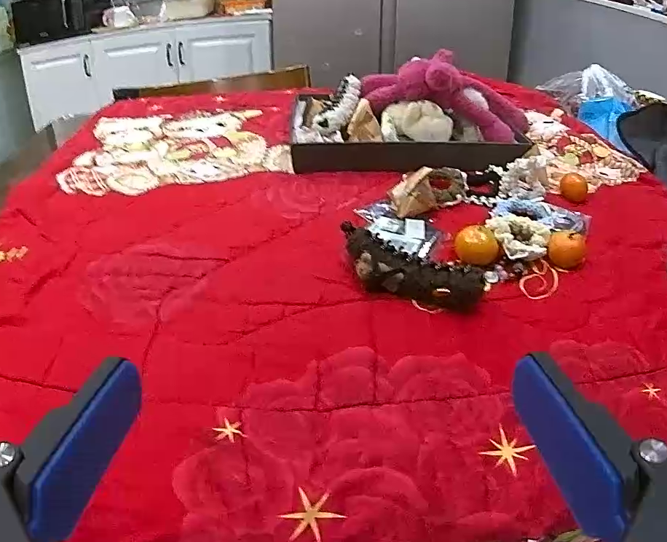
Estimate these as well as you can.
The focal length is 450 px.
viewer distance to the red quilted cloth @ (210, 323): 335 millimeters.
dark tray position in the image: (406, 156)
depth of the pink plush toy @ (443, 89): 522 millimeters.
